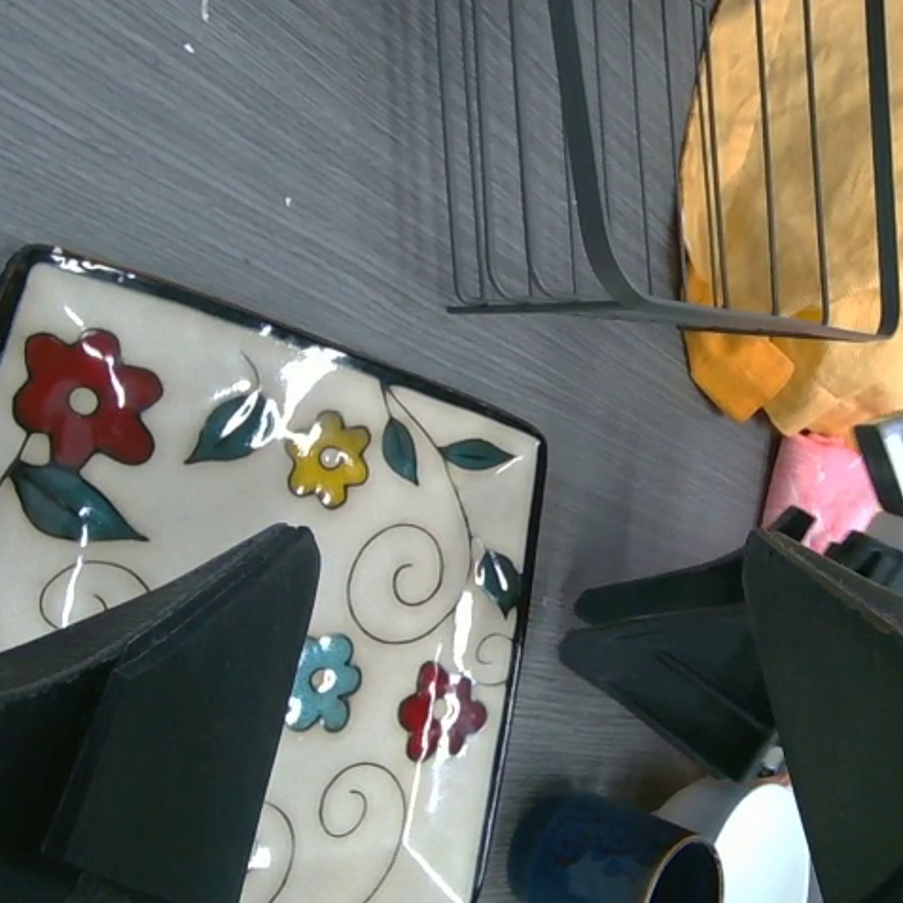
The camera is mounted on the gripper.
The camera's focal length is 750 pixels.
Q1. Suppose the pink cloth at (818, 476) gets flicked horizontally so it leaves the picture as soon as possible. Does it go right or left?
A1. Right

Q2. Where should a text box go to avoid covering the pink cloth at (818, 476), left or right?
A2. Left

